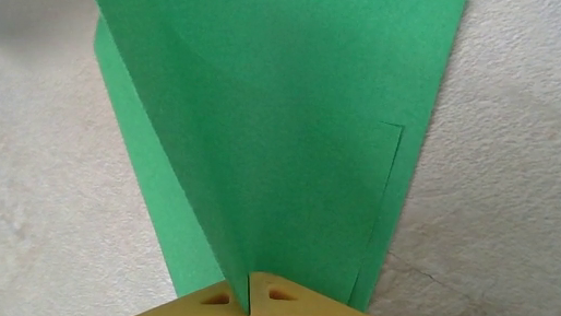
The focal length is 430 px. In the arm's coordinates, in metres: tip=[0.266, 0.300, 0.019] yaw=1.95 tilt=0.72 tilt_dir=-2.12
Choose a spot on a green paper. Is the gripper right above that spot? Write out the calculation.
Green paper: pixel (281, 15)
Spot straight below the gripper: (265, 288)
Gap right in the image ~ 0.005 m
Gap up in the image ~ 0.062 m
Image right, in the arm's axes = (cos(yaw), sin(yaw)) = (cos(1.95), sin(1.95)) = (-0.370, 0.929)
Image up, in the arm's axes = (-sin(yaw), cos(yaw)) = (-0.929, -0.370)
Move = gap right * image right + gap up * image up = 0.005 * (-0.370, 0.929) + 0.062 * (-0.929, -0.370) = (-0.059, -0.018) m
New position = tip + move = (0.266, 0.300) + (-0.059, -0.018) = (0.207, 0.282) m
Length of the move = sqrt((-0.059)**2 + (-0.018)**2) = 0.062 m
Lined up (within 0.02 m)? 0.062 >= 0.02, so no
